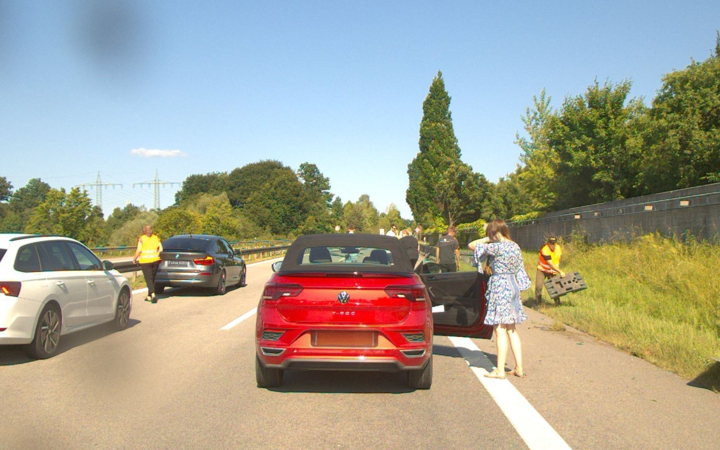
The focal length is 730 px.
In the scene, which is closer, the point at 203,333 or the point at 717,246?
the point at 203,333

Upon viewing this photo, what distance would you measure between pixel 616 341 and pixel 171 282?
1019cm

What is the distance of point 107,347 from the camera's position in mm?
9969

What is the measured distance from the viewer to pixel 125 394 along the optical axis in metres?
7.00

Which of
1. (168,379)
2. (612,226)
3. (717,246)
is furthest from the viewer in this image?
(612,226)

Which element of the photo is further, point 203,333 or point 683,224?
point 683,224

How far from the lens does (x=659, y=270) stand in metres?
18.1

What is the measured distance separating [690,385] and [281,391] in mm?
4316

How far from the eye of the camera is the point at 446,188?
5344 centimetres

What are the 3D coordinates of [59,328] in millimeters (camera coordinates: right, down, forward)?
(-3705, 1226, 9125)

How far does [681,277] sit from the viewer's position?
16.0m

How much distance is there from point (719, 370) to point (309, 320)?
15.6 feet

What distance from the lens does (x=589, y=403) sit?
6.81 m

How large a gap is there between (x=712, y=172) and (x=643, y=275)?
509 cm

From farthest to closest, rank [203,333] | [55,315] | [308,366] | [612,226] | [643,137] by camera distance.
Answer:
[612,226]
[643,137]
[203,333]
[55,315]
[308,366]

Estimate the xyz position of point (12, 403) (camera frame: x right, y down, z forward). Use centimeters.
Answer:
(-312, 153, 664)

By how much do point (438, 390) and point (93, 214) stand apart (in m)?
73.0

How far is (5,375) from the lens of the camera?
26.2ft

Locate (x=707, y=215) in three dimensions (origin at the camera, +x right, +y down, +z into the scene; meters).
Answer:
(8.97, -0.22, 18.72)

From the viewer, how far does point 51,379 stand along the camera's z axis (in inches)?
307

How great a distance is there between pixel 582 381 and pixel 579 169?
2353 centimetres

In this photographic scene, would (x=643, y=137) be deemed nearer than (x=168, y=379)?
No

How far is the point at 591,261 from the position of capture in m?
24.1
